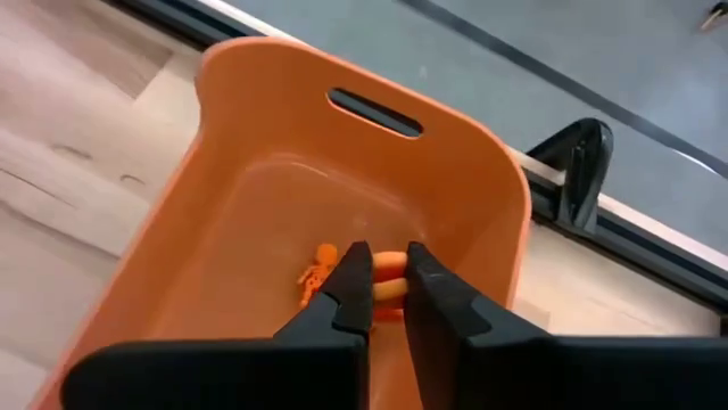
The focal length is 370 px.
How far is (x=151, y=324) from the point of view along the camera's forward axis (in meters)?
0.172

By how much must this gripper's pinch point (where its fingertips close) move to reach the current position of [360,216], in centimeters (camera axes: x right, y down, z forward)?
(-1.1, -1.0, 10.2)

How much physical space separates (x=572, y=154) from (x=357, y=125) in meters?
0.143

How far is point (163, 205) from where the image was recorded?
5.91 inches

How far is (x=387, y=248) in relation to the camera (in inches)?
8.17

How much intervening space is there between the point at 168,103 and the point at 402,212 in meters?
0.151

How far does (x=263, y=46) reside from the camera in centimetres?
14.7

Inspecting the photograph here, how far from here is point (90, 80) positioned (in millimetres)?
212

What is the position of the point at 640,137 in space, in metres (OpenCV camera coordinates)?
(1.024, -0.238, 1.340)

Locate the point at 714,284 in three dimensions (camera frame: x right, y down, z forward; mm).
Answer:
(226, 52, 234)

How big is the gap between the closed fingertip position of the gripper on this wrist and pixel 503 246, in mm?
61

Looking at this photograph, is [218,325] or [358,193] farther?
[358,193]

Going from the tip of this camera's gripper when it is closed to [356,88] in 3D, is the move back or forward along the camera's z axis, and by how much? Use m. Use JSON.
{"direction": "forward", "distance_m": 0.049}

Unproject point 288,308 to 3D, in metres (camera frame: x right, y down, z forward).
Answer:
(-0.038, 0.054, 0.190)

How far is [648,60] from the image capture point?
5.124 ft

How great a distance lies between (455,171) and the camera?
17.5 centimetres

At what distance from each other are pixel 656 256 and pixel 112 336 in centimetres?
30.1

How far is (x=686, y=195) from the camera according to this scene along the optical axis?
128.4cm

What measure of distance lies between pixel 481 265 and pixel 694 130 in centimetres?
188.0

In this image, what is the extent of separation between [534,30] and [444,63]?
18.80 inches

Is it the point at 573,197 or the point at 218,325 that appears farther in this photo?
the point at 573,197

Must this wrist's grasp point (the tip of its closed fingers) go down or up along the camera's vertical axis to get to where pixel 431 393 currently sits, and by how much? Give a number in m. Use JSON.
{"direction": "down", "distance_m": 0.024}

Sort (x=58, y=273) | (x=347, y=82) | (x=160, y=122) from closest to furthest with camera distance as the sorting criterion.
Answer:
1. (x=347, y=82)
2. (x=58, y=273)
3. (x=160, y=122)

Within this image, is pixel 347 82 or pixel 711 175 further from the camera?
pixel 711 175

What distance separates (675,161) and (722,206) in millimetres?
221

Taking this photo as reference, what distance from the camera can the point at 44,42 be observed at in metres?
0.213

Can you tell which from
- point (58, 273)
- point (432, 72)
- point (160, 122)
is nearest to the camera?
point (58, 273)
